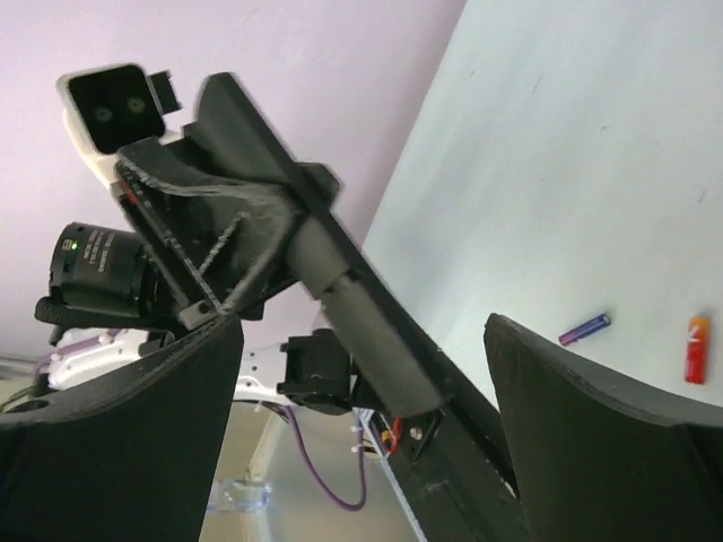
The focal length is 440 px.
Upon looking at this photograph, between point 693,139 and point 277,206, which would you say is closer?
point 277,206

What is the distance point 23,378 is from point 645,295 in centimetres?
87.8

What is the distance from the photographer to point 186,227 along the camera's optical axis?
8.58 inches

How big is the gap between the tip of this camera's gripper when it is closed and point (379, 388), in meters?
0.043

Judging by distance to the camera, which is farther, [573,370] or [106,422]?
[573,370]

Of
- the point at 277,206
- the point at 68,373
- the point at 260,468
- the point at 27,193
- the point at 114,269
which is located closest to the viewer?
the point at 277,206

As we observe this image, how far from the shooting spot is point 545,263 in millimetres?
417

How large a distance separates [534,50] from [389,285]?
354mm

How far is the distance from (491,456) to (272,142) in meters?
0.367

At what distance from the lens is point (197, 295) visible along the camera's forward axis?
0.218m

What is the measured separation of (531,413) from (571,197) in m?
0.354

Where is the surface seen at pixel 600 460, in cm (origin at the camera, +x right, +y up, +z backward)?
(4.1, -3.2, -7.6)

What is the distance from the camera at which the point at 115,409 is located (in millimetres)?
75

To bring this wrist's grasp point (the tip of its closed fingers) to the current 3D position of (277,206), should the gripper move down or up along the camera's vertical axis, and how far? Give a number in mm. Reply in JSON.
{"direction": "up", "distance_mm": 42}

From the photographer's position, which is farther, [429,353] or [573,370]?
[429,353]

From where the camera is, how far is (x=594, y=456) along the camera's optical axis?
0.078 metres

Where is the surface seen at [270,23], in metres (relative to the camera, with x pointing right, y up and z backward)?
(-0.138, 0.361, -0.631)

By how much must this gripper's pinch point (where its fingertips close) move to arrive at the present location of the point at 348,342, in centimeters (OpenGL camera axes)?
(-0.6, -1.1, -3.1)

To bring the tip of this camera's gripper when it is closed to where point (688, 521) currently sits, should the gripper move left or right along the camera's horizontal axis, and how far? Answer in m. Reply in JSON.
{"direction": "right", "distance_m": 0.045}

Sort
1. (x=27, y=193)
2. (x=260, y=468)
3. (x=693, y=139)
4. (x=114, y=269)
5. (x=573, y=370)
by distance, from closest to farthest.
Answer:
(x=573, y=370)
(x=114, y=269)
(x=693, y=139)
(x=27, y=193)
(x=260, y=468)

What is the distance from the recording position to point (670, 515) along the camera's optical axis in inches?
2.45

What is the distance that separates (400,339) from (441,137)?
1.745ft

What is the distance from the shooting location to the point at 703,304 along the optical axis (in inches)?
11.55

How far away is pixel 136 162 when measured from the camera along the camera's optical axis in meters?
0.213

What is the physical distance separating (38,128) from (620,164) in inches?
27.74

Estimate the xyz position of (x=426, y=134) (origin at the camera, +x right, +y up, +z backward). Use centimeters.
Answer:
(9.2, 21.2, -67.5)

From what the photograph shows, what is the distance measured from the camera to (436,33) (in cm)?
70.9
